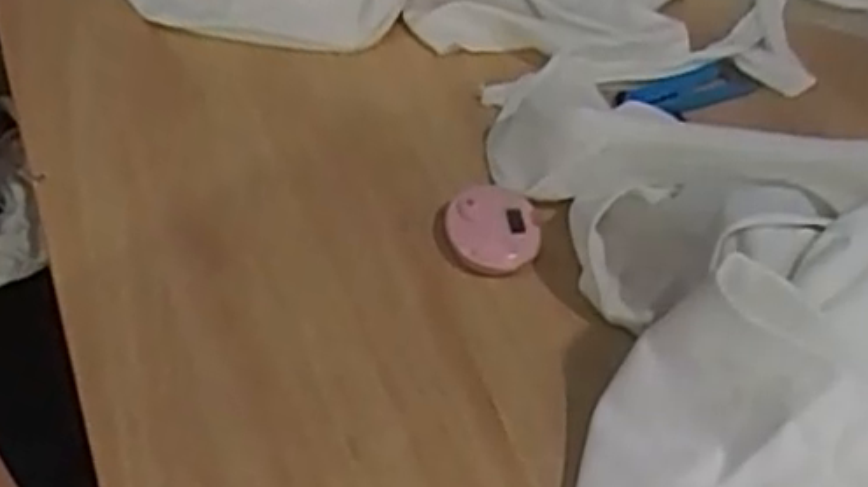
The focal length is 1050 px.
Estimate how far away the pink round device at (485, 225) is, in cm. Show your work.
Edge pixels: (442, 230), (541, 230)
Real span ≈ 5.4 cm
Span in pixels = 541 - 442 = 99 px
Distance = focal length × real span / span in pixels = 1050 × 5.4 / 99 = 57.3 cm
